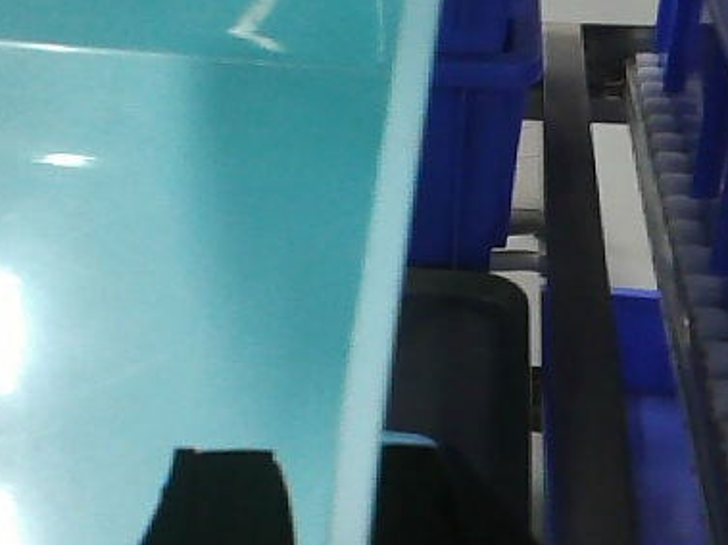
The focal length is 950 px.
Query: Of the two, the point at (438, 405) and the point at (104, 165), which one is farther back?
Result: point at (438, 405)
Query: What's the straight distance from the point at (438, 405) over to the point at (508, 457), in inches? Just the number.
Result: 1.9
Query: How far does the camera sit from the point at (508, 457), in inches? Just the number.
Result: 19.9
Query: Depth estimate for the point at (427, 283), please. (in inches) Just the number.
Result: 23.5
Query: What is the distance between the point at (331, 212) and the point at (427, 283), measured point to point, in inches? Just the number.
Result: 14.6
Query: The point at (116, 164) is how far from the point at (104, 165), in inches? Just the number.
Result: 0.1
